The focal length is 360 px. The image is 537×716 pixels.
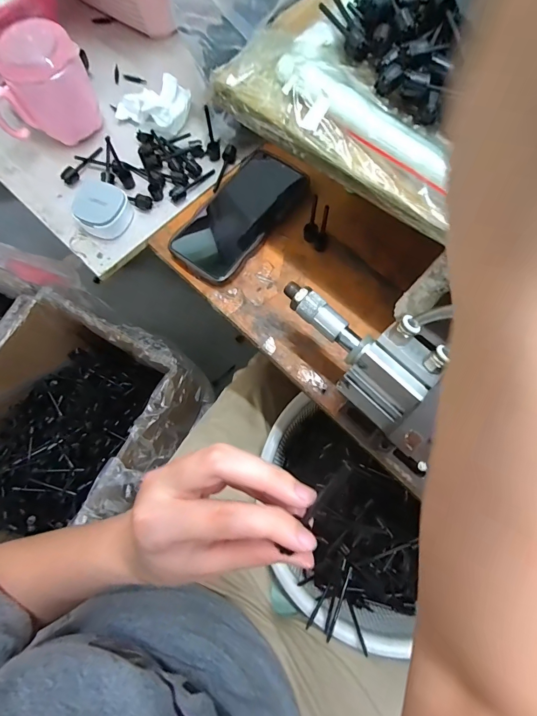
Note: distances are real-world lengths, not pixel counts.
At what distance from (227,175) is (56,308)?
1.533ft

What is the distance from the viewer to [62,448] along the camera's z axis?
69.6cm

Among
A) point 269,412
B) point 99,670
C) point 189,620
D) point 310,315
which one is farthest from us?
point 269,412

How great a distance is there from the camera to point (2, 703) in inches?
6.99

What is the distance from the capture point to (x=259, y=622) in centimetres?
39.7

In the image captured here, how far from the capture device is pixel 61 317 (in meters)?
0.716

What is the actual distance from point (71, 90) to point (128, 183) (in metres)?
0.108

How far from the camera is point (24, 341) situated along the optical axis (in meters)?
0.679

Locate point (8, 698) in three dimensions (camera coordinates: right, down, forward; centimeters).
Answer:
(-12.9, 16.9, 18.0)

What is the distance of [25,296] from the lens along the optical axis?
0.673m

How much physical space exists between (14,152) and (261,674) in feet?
2.040

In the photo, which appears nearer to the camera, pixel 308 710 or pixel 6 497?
pixel 308 710

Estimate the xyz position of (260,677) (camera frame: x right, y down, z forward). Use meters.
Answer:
(-0.007, 0.288, 0.328)

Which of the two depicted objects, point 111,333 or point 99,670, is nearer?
point 99,670

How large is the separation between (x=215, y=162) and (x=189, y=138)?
0.135 ft

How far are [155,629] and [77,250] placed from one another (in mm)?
387

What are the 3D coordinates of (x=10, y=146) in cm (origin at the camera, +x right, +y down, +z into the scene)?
(-31.5, -25.8, 44.2)

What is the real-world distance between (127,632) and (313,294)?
34.4cm

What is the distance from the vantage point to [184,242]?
394mm

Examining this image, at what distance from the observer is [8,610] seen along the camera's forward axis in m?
0.243

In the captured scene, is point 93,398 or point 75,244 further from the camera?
point 93,398

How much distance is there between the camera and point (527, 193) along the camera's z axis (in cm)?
7.4

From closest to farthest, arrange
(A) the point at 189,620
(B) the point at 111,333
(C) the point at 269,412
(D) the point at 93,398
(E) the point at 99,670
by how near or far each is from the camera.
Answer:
(E) the point at 99,670
(A) the point at 189,620
(C) the point at 269,412
(B) the point at 111,333
(D) the point at 93,398
